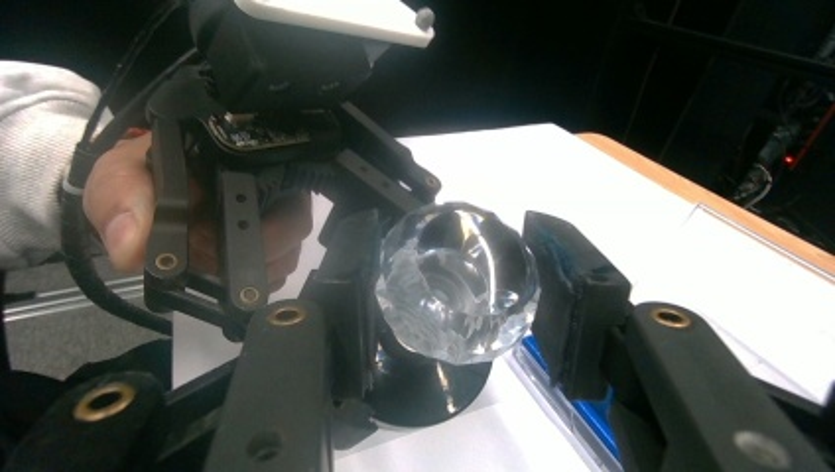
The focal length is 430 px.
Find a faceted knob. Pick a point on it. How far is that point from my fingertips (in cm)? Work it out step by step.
Where the fingertips would meet: pixel (450, 260), depth ≈ 11.2 cm
Faceted knob: pixel (455, 282), depth ≈ 8.4 cm
Forward = object depth - fingertip depth = 8.4 - 11.2 = -2.8 cm
Right of the fingertips ≈ -0.1 cm
Down from the fingertips ≈ 0.3 cm
Total distance = sqrt(forward^2 + right^2 + down^2) = sqrt((-2.8)^2 + (-0.1)^2 + 0.3^2) = 2.8 cm
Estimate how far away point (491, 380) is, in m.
0.247
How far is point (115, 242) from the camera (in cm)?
12.0
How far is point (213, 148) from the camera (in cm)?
13.2
